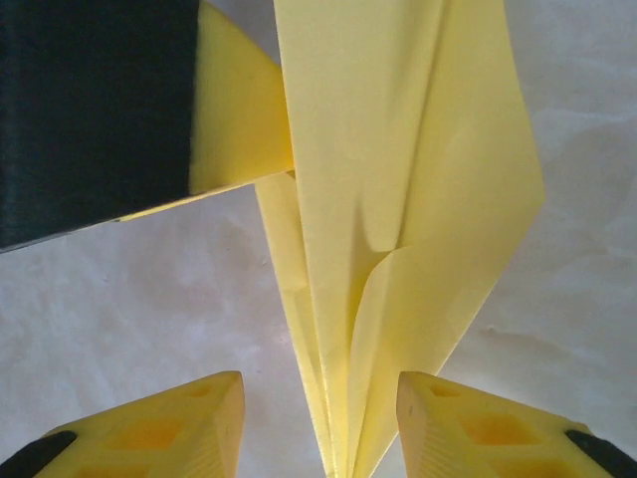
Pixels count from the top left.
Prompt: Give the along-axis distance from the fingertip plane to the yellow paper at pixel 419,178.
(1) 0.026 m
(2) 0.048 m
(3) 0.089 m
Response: 2

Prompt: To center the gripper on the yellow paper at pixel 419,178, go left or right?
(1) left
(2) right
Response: 2

